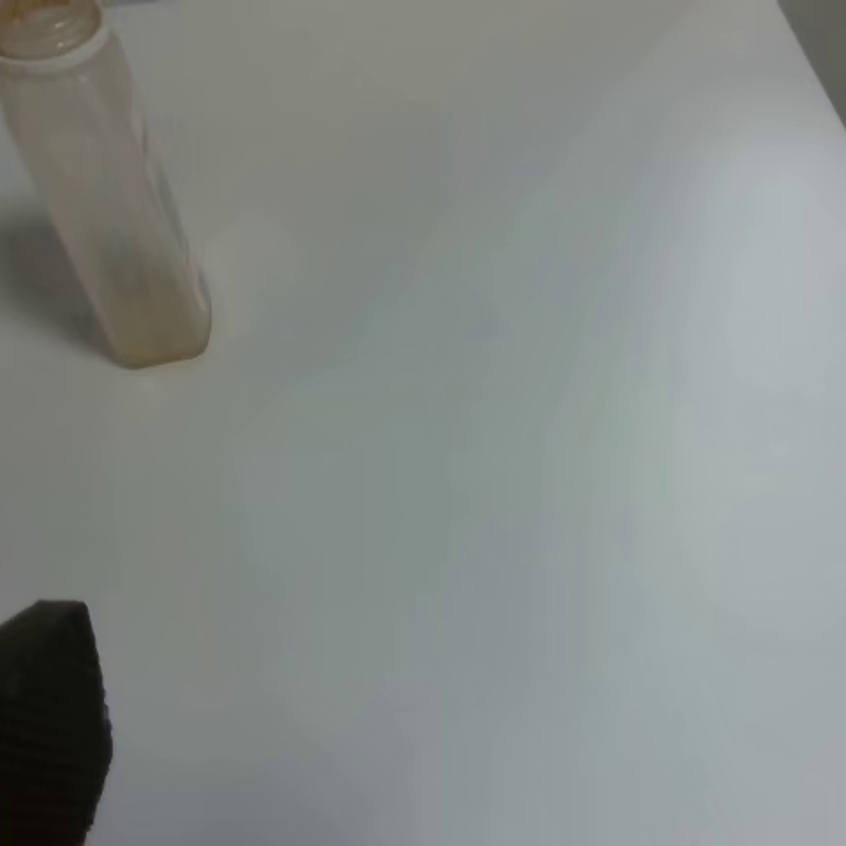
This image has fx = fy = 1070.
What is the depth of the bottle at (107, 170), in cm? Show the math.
Real span ~ 4.6 cm
Opposite edges: (40, 195), (158, 153)
Apparent span = sqrt((158 - 40)**2 + (195 - 153)**2) = 125 px
Distance from the camera = focal length * real span / apparent span = 1070 * 4.6 / 125 = 39.4 cm
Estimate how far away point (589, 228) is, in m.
0.53
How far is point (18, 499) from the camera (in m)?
0.42
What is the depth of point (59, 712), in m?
0.11
